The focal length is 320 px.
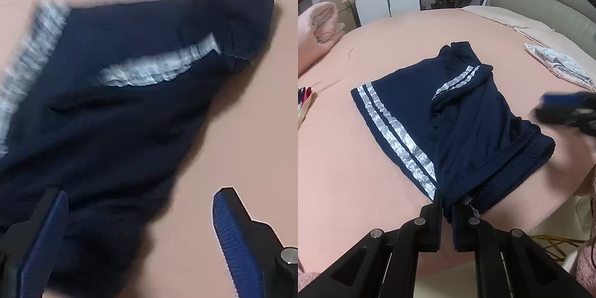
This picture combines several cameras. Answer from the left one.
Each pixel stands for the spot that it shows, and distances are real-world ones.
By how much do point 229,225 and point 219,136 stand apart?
124 mm

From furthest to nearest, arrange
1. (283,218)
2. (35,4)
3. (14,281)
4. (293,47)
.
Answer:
(35,4) > (293,47) > (283,218) > (14,281)

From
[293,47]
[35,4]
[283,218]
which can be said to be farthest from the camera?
[35,4]

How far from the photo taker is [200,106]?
7.98 inches

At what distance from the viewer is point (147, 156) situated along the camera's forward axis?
0.192 metres

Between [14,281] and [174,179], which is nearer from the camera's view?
[14,281]

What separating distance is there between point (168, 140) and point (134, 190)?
0.123 feet

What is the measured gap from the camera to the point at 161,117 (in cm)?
19.2

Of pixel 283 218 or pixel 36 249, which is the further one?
pixel 283 218

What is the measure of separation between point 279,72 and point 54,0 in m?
0.299

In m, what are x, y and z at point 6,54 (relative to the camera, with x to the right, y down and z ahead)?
(-0.166, -0.106, 0.327)

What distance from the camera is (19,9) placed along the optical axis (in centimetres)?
37.5

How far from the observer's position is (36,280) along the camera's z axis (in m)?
0.084

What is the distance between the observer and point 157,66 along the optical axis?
0.214 meters

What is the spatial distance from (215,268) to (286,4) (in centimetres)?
24.8

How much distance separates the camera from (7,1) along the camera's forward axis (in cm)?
39.6

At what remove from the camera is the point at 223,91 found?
0.778 ft

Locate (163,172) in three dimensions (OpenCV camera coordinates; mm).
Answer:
(9, 14, 192)

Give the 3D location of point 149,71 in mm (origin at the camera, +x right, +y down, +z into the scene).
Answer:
(0, -53, 212)

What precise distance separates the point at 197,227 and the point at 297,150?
0.281ft

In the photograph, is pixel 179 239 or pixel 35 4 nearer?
pixel 179 239

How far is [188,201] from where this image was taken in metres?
0.205

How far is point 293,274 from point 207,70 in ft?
0.503
